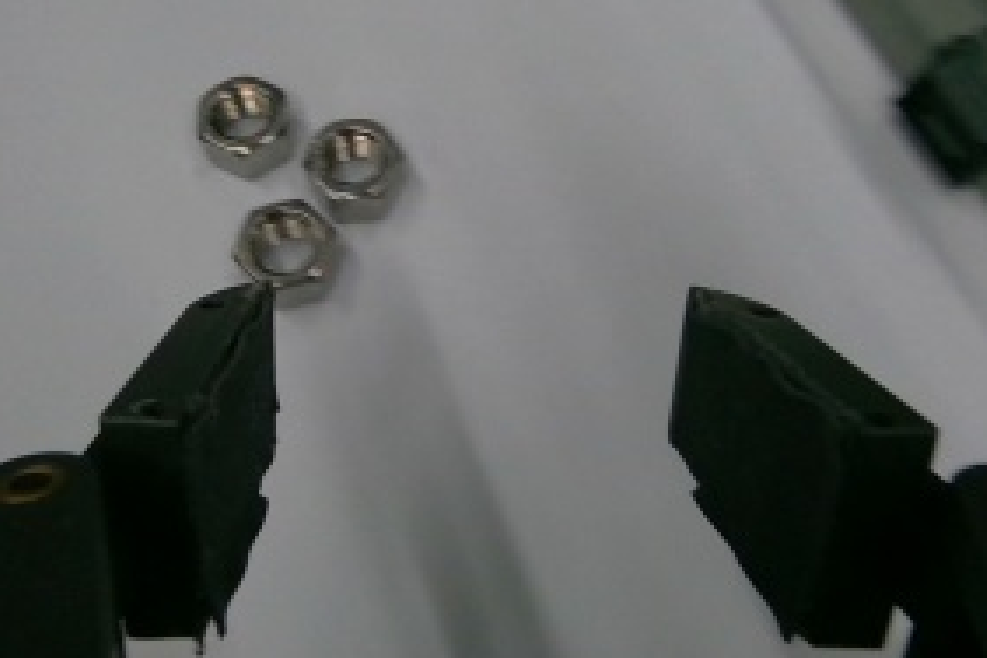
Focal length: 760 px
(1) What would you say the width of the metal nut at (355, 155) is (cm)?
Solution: Close to 2.1 cm.
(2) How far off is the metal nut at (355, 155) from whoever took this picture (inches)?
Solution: Somewhere near 7.3 in.
